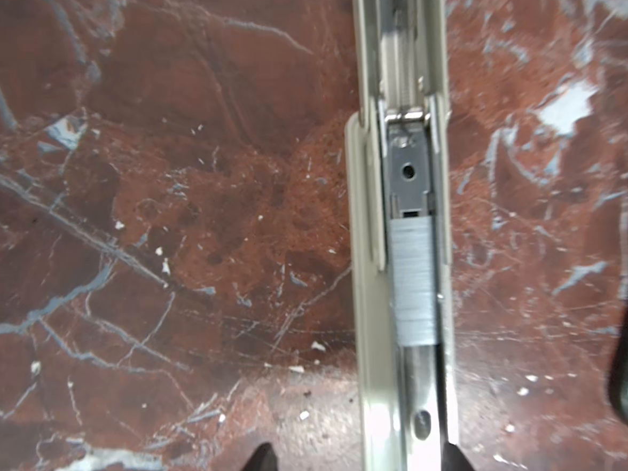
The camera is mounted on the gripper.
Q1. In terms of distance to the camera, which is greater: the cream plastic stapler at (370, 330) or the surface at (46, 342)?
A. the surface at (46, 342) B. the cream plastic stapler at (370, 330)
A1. A

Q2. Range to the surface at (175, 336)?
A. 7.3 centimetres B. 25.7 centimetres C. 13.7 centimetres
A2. C

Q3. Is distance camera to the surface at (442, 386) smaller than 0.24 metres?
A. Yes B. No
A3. A

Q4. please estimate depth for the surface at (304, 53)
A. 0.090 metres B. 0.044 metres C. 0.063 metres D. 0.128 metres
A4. D

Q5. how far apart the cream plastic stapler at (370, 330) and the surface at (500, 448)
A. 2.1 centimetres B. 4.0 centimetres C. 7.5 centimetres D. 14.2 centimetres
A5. C

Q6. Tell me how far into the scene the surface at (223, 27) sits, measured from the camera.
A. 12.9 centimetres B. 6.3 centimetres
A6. A

